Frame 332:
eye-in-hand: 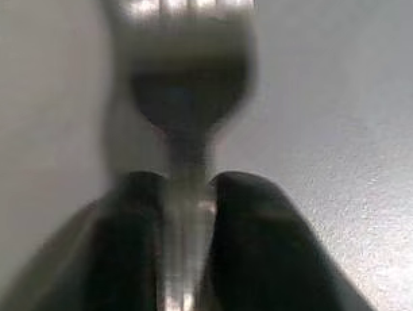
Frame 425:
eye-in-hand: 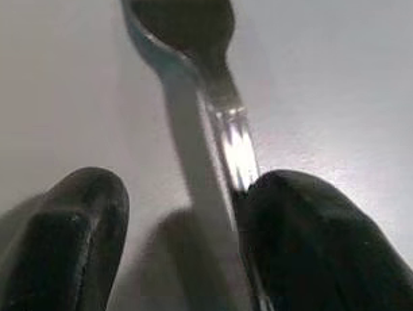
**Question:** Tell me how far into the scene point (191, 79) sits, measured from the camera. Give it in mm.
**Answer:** 134 millimetres

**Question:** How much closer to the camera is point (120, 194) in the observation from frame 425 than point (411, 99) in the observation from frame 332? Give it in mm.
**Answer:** 28 millimetres

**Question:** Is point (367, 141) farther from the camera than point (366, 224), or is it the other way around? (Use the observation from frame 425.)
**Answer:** point (367, 141)

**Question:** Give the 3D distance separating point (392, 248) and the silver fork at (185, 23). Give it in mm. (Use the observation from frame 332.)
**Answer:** 63 millimetres

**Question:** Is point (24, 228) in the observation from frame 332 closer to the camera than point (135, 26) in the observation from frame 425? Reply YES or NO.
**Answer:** YES

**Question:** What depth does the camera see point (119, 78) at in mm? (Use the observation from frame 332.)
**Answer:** 115 millimetres

